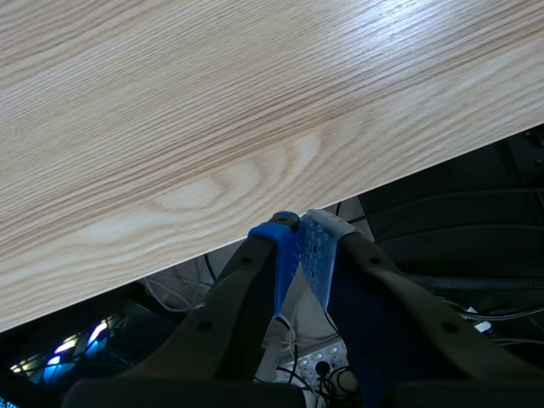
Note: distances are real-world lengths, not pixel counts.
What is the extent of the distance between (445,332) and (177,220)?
0.13 meters

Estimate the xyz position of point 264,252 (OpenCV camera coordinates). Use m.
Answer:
(-0.003, 0.012, 0.097)

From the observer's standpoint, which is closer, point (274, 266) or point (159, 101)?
point (274, 266)

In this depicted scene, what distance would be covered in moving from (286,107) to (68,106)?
0.11 meters

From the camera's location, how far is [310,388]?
2.872ft

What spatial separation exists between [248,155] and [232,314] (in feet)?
0.33

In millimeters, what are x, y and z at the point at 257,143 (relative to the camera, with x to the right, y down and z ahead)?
(-8, -32, 158)

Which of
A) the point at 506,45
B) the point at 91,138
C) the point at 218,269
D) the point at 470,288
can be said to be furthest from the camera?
the point at 218,269

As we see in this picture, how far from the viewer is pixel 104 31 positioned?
0.553 ft

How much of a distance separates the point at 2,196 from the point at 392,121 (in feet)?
0.67

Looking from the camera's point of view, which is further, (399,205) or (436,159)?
(399,205)

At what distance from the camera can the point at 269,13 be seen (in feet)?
0.51

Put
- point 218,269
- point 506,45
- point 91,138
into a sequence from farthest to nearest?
point 218,269, point 91,138, point 506,45

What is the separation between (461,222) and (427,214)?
0.04 m

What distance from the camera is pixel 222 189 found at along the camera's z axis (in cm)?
16.1

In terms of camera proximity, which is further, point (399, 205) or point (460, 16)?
point (399, 205)

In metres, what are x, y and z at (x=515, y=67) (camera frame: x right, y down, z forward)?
(0.103, -0.062, 0.141)

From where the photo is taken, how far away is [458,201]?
0.36 meters

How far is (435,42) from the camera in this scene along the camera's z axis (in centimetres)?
14.6

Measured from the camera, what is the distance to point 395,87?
0.488ft

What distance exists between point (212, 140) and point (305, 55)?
2.32 inches

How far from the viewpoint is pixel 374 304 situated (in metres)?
0.09

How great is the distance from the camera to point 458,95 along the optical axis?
145 mm
